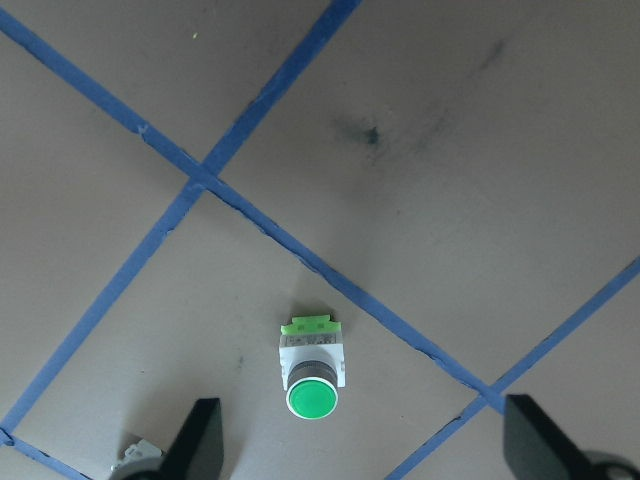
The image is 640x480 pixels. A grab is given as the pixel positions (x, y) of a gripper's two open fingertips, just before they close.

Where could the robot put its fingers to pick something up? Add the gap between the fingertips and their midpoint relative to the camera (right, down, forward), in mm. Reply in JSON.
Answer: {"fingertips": [[252, 362], [371, 365]], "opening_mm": 69, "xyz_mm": [-8, 74, 269]}

